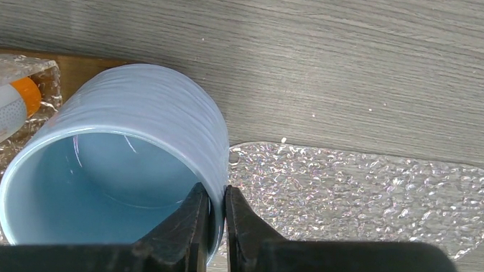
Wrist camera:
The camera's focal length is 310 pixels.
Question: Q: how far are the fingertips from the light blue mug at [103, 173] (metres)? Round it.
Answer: Approximately 0.07 m.

